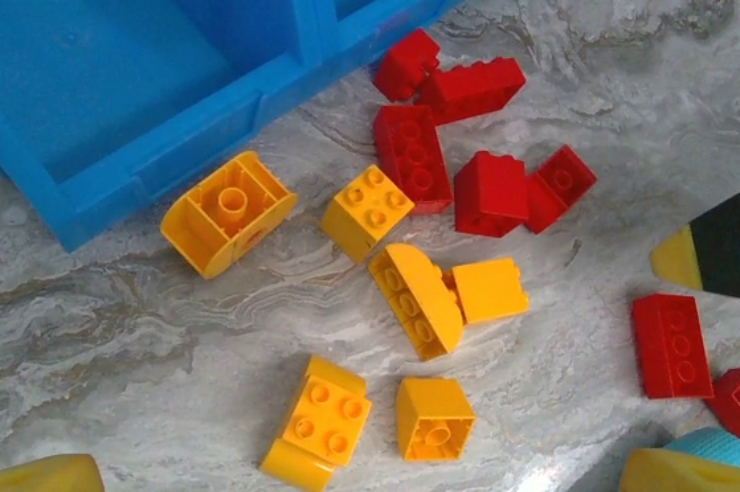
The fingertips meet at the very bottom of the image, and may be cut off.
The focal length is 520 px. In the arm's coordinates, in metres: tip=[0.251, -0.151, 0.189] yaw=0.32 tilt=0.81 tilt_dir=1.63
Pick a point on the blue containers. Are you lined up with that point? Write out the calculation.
Blue containers: pixel (119, 167)
Spot straight below the gripper: (269, 469)
Offset right in the image ≈ -0.075 m
Offset up in the image ≈ 0.124 m
Image right, in the arm's axes = (cos(yaw), sin(yaw)) = (cos(0.32), sin(0.32)) = (0.949, 0.315)
Image up, in the arm's axes = (-sin(yaw), cos(yaw)) = (-0.315, 0.949)
Move = offset right × image right + offset up × image up = -0.075 × (0.949, 0.315) + 0.124 × (-0.315, 0.949) = (-0.110, 0.094) m
Goal = tip + move = (0.251, -0.151) + (-0.110, 0.094) = (0.141, -0.057) m
Distance to move = √((-0.110)² + 0.094²) = 0.145 m
Lined up (within 0.02 m)? 0.145 ≥ 0.02, so no
